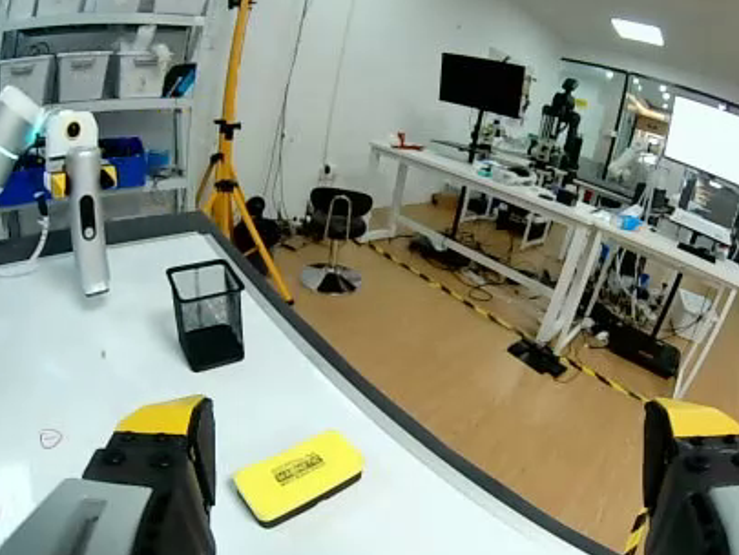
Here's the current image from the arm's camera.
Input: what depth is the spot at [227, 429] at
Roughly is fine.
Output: Maybe 34cm.
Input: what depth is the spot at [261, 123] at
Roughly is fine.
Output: Maybe 251cm.
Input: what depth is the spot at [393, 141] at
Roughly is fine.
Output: Maybe 268cm.
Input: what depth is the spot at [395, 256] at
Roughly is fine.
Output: Maybe 274cm.
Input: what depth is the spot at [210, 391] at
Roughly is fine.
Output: Maybe 38cm.
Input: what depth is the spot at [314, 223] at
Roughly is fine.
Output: Maybe 270cm.
